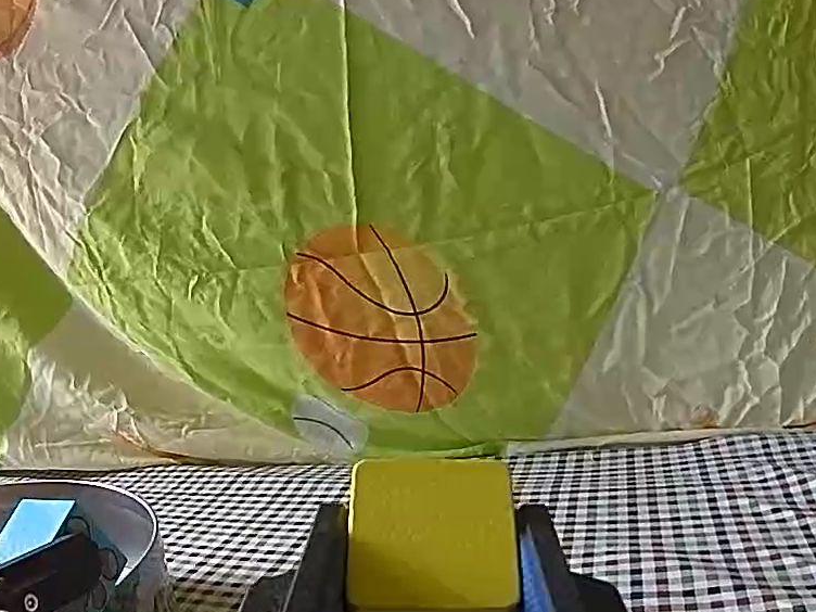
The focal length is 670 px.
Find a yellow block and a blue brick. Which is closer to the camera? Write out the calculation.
Yellow block: at (432, 536), depth: about 10.7 cm
Blue brick: at (33, 525), depth: about 18.0 cm
Depths: 10.7 < 18.0
Answer: yellow block
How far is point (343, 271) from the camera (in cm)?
52.7
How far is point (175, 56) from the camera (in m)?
0.51
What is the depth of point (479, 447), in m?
0.56
